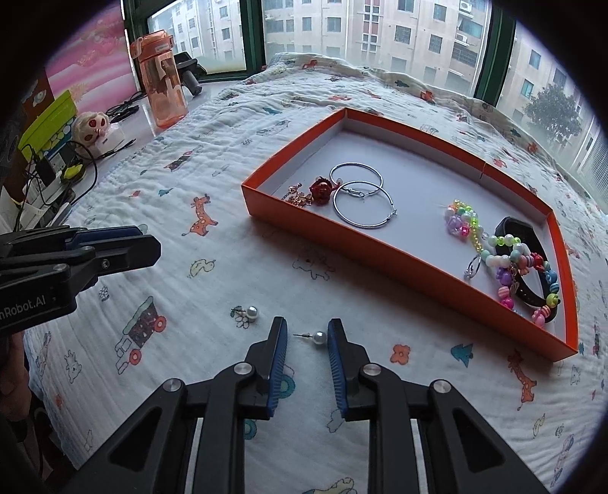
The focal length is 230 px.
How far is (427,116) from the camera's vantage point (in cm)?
30.7

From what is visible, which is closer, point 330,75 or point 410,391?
point 410,391

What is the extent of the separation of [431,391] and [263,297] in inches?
4.17

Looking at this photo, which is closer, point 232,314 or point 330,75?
point 232,314

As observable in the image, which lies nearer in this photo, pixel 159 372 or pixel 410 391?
pixel 410 391

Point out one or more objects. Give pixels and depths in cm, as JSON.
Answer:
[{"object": "quilt", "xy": [227, 266], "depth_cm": 15.2}, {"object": "pearl stud earring", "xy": [318, 338], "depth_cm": 12.4}]

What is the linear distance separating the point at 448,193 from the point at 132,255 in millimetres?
265

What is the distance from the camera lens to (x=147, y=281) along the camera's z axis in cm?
14.5

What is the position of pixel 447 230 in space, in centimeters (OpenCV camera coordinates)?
(11.9, -2.8, 16.9)

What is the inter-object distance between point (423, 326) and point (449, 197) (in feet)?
0.457

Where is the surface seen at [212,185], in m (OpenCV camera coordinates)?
(-0.089, -0.074, 0.202)

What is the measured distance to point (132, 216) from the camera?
185 mm

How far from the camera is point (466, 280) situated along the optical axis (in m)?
0.143

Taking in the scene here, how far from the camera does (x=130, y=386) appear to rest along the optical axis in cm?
10.2

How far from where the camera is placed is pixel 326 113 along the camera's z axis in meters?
0.289

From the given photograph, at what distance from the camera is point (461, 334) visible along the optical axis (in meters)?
0.123

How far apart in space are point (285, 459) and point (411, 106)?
497 millimetres

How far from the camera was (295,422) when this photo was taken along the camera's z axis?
10.0cm
